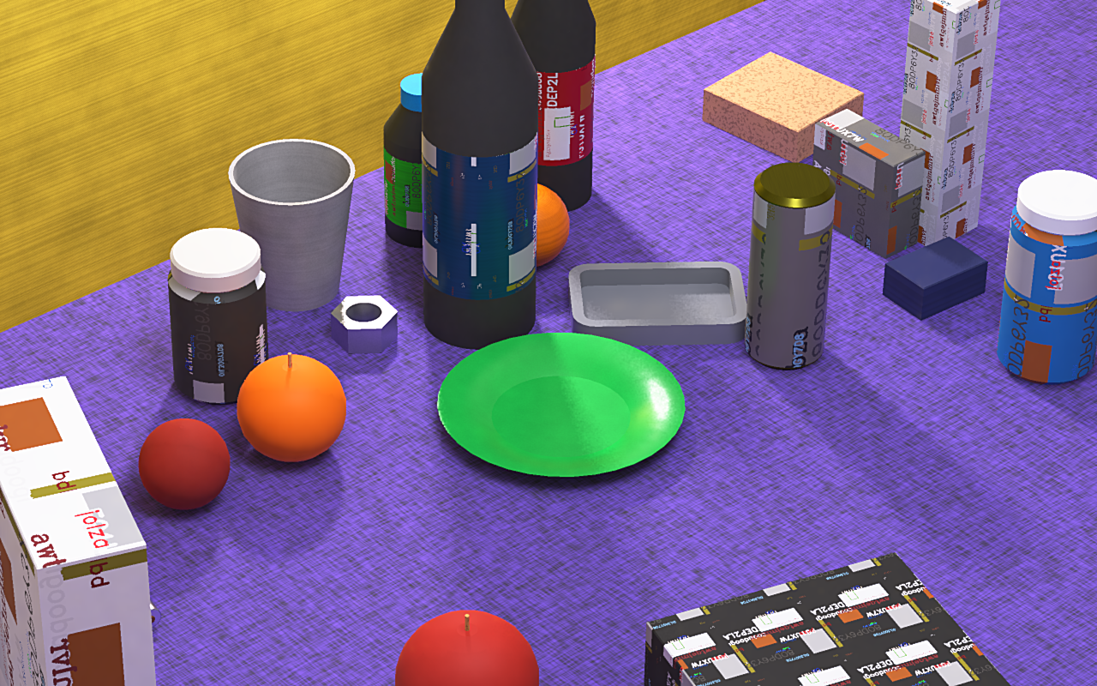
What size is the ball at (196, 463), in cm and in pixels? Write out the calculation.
Real size ~ 5.6 cm
Edge pixels: (138, 463), (230, 463)
Size in pixels = 230 - 138 = 92 px
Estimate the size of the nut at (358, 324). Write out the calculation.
Real size ~ 4.4 cm
Edge pixels: (331, 324), (397, 324)
Size in pixels = 397 - 331 = 66 px
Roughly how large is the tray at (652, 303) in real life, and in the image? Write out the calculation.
Real size ~ 11.9 cm
Edge pixels: (569, 305), (746, 302)
Size in pixels = sqrt((746 - 569)**2 + (305 - 302)**2) = 177 px
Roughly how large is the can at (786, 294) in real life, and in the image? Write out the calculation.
Real size ~ 14.1 cm
Edge pixels: (781, 370), (796, 162)
Size in pixels = sqrt((796 - 781)**2 + (370 - 162)**2) = 209 px
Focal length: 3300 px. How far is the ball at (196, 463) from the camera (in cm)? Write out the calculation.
Distance from the camera = focal length * real size / size in pixels = 3300 * 5.6 / 92 = 200.9 cm
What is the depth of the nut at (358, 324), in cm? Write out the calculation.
Distance from the camera = focal length * real size / size in pixels = 3300 * 4.4 / 66 = 220.0 cm
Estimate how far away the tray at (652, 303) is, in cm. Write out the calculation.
Distance from the camera = focal length * real size / size in pixels = 3300 * 11.9 / 177 = 221.9 cm
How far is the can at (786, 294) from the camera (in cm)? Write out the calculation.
Distance from the camera = focal length * real size / size in pixels = 3300 * 14.1 / 209 = 222.6 cm
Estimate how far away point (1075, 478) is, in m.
2.093
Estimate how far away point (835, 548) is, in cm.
203.1
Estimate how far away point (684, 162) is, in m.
2.404
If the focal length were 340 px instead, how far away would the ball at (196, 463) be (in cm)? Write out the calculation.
Distance from the camera = focal length * real size / size in pixels = 340 * 5.6 / 92 = 20.7 cm
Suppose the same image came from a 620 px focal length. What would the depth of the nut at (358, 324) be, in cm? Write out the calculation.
Distance from the camera = focal length * real size / size in pixels = 620 * 4.4 / 66 = 41.3 cm
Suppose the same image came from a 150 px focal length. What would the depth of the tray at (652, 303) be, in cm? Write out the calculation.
Distance from the camera = focal length * real size / size in pixels = 150 * 11.9 / 177 = 10.1 cm
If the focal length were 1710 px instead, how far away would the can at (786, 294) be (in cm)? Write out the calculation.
Distance from the camera = focal length * real size / size in pixels = 1710 * 14.1 / 209 = 115.4 cm
